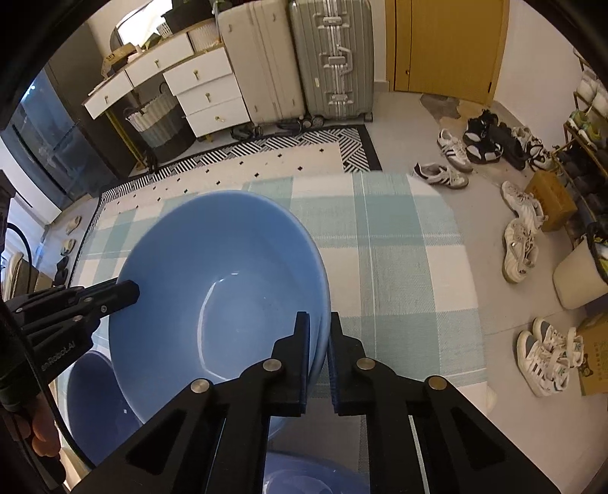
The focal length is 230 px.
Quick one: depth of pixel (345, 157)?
About 105.6 centimetres.
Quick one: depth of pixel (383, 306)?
About 22.7 centimetres.
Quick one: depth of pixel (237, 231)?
About 18.0 centimetres.
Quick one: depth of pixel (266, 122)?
About 118.4 centimetres.
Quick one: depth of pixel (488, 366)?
About 56.7 centimetres.
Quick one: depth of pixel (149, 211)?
About 34.8 centimetres.
